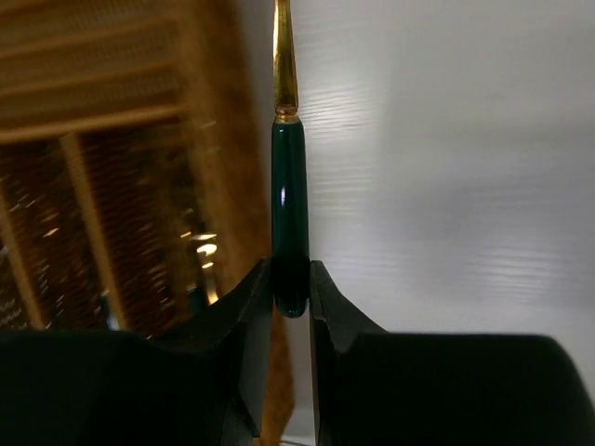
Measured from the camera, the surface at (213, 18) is 0.182 m away.
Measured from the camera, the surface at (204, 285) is 0.278 m away.
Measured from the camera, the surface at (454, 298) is 0.231 m away.
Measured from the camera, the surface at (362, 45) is 0.204 m away.
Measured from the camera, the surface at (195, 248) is 0.271 m away.
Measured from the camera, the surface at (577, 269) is 0.203 m away.
